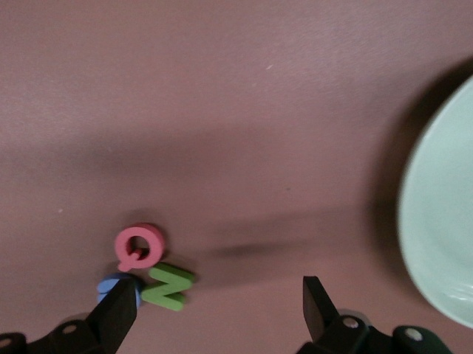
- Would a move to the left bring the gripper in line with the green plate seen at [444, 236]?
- no
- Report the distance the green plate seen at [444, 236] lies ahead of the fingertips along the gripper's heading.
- ~0.036 m
